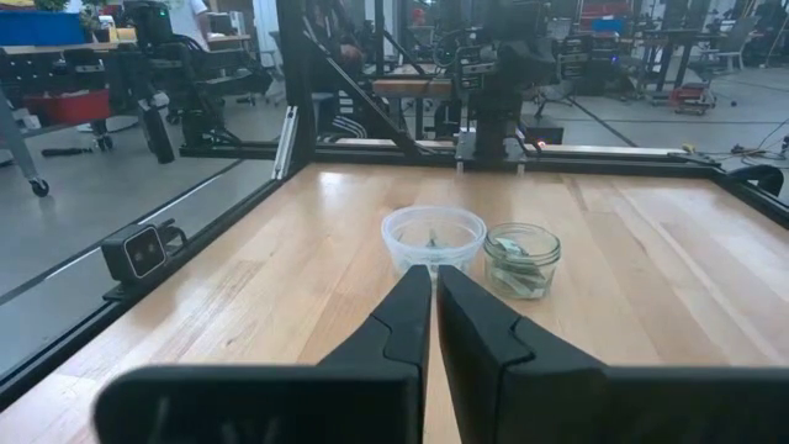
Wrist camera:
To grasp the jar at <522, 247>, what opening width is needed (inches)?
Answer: 2.5
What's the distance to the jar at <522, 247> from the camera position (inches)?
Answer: 15.5
